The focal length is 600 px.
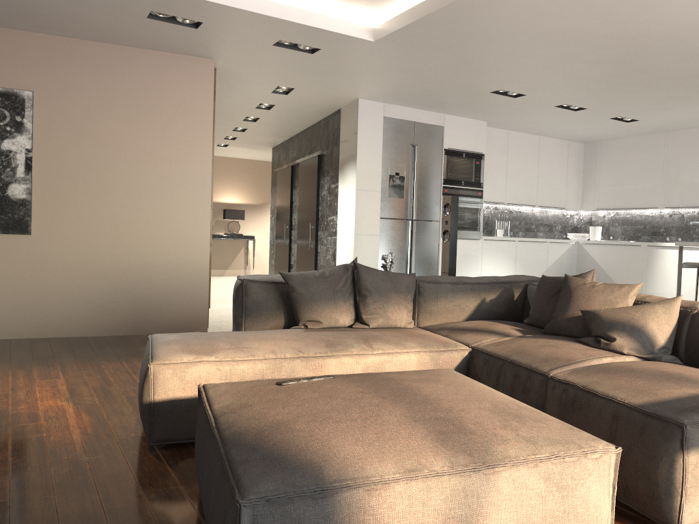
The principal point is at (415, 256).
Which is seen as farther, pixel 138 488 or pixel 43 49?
pixel 43 49

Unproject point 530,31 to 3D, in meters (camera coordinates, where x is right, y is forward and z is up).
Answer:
(0.85, 4.43, 1.66)

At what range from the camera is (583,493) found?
1.61m

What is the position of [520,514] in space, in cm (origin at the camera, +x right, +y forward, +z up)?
(26, 152, -65)

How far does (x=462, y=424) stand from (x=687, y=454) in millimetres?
794

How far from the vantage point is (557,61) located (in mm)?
5152

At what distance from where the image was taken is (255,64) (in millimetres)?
5573

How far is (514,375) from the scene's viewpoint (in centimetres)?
276

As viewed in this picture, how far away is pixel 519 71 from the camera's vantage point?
550 centimetres

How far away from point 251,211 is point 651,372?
11539mm

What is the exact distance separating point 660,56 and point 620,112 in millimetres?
2167

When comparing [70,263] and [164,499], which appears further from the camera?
[70,263]

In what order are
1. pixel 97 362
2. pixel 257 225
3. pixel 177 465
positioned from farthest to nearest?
pixel 257 225, pixel 97 362, pixel 177 465

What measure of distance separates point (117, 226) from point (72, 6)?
1.78m

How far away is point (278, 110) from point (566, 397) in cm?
623

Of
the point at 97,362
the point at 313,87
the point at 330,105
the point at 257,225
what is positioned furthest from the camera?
the point at 257,225

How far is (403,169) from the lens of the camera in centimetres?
717

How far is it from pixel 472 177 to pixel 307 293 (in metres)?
4.81

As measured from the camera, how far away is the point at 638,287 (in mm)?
3177

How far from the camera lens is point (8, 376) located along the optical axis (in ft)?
12.1

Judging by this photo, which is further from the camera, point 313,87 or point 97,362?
point 313,87

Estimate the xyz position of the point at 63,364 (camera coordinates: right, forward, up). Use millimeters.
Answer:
(-2383, 4066, -736)

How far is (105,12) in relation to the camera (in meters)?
4.37
